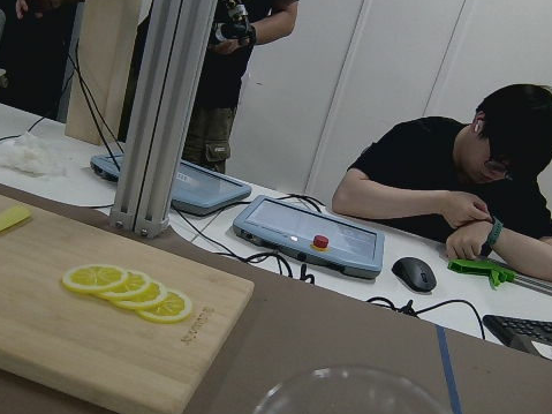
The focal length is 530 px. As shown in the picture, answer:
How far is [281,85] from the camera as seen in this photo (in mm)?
2521

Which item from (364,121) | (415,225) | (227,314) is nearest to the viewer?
(227,314)

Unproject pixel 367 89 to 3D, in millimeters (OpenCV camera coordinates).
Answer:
(422, -545, 2453)

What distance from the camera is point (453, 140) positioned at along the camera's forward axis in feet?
4.480

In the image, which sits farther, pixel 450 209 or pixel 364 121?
pixel 364 121

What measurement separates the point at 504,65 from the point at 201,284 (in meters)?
2.175

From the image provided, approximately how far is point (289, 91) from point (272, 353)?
2.119 meters

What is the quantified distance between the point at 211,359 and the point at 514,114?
40.64 inches

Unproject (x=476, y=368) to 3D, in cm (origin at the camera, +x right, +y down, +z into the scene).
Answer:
(22.7, 18.3, 59.2)

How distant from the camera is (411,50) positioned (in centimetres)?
236.8

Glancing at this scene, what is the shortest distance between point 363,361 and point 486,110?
930 millimetres

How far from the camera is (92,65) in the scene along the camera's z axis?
127.9cm

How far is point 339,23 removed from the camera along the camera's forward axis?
94.49 inches

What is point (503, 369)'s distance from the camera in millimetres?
605

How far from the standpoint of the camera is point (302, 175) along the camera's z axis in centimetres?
261.7

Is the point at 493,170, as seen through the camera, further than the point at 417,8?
No

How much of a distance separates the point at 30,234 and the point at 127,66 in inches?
34.03

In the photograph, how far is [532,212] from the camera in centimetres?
131.8

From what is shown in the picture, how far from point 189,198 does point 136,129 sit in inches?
17.58

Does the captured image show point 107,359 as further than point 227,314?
No

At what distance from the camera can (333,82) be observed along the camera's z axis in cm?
247.2

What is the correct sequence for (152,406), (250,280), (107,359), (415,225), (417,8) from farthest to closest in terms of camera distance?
(417,8), (415,225), (250,280), (107,359), (152,406)

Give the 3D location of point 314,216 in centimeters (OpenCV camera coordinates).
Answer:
(8.4, 2.0, 116.7)
